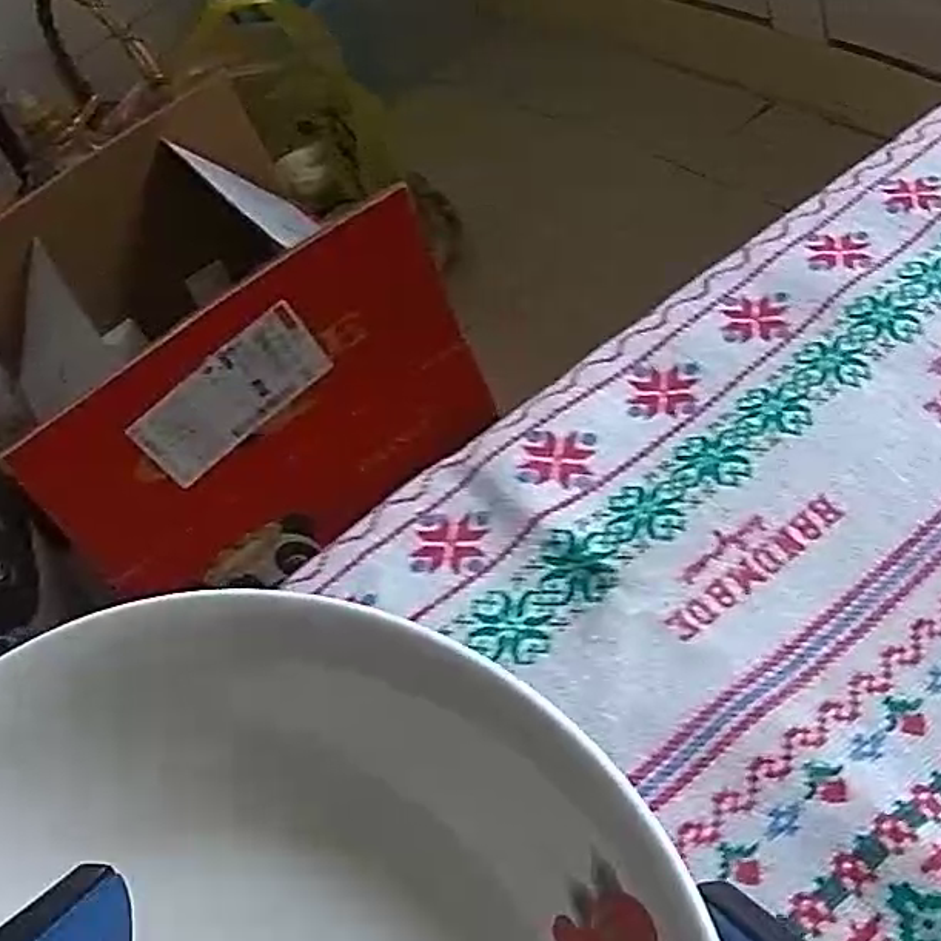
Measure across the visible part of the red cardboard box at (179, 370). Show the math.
True span ≈ 29.8 cm
Endpoints: (18, 481), (414, 210)
Apparent span = √((414 - 18)² + (481 - 210)²) = 480 px
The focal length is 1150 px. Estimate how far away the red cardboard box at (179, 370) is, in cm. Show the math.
Depth = focal length · true span / apparent span = 1150 · 29.8 / 480 = 71.4 cm
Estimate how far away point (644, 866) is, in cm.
12.5
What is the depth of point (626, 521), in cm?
21.6
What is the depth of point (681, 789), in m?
0.185
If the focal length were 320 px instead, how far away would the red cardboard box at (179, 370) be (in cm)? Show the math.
Depth = focal length · true span / apparent span = 320 · 29.8 / 480 = 19.9 cm
